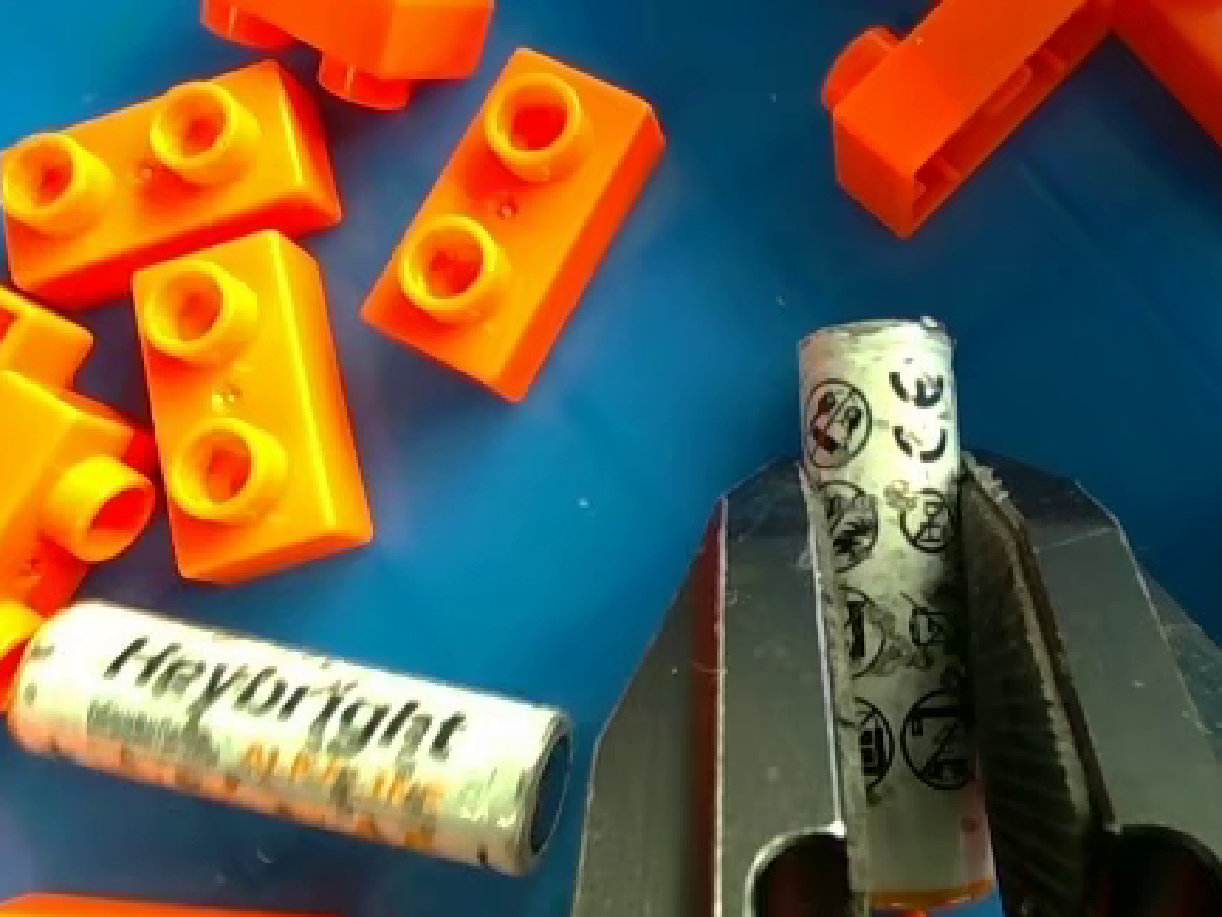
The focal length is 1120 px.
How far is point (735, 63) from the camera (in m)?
0.116
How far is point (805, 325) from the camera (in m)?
0.110
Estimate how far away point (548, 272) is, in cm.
10.3
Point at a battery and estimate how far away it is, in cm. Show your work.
Pixel: (884, 605)
Edges: (871, 323), (920, 905)
Size in the image = √((920 − 871)² + (905 − 323)²) = 584 px
True size ≈ 4.6 cm
Depth = focal length × true size ÷ size in the image = 1120 × 4.6 ÷ 584 = 8.8 cm
